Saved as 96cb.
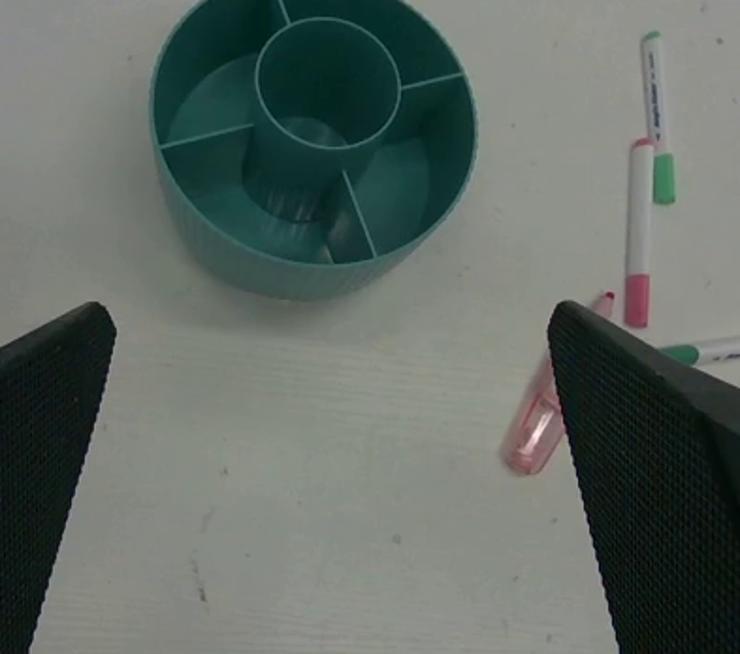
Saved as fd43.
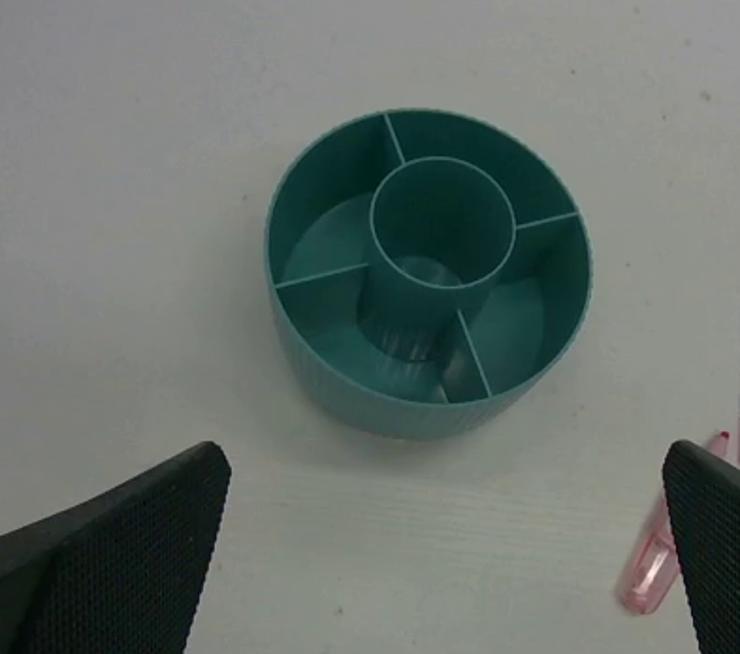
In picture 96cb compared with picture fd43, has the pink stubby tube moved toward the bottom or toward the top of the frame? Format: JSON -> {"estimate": "toward the top"}
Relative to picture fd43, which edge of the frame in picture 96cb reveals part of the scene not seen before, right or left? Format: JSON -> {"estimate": "right"}
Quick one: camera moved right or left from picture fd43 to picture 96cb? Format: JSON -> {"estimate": "right"}
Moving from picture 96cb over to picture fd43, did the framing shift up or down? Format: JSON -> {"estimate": "up"}
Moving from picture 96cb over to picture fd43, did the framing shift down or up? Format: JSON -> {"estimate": "up"}
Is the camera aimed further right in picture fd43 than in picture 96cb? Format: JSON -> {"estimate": "no"}
